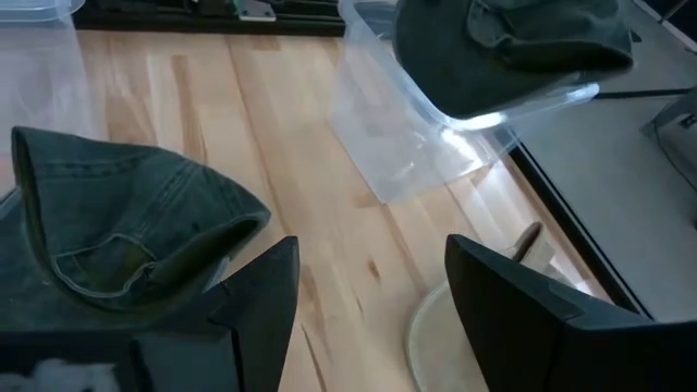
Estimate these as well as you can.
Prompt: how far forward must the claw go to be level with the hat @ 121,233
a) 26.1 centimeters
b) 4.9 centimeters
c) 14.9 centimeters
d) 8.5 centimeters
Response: c

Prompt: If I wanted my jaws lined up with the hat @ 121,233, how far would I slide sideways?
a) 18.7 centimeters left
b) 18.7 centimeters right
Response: a

